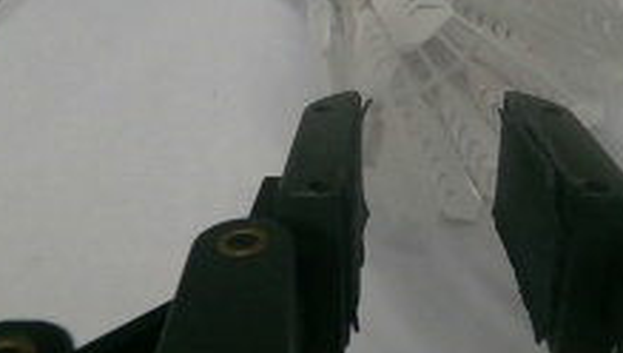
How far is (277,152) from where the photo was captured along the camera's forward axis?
164 millimetres

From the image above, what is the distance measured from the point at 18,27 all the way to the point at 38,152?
5.0cm

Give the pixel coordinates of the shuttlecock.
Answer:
[436,4]

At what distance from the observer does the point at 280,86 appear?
17.1 centimetres

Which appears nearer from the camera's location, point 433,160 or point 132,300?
point 433,160

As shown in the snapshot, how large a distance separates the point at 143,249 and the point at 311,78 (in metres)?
0.06

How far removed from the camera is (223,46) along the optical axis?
7.15 inches

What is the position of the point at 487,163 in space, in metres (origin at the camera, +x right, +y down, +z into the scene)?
(0.040, -0.003, 0.136)

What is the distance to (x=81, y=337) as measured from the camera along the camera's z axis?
0.542 ft

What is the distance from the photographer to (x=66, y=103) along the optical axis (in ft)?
0.63

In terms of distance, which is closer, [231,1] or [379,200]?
[379,200]

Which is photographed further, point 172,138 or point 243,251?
point 172,138

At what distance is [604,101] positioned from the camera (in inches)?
5.37

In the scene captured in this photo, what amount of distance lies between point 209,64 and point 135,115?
0.03 metres

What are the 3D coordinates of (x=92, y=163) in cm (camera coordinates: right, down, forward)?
(-6.1, -0.4, 18.2)

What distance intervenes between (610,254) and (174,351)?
0.167 feet

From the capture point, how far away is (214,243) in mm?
74

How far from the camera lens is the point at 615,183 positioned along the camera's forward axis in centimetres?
7.3
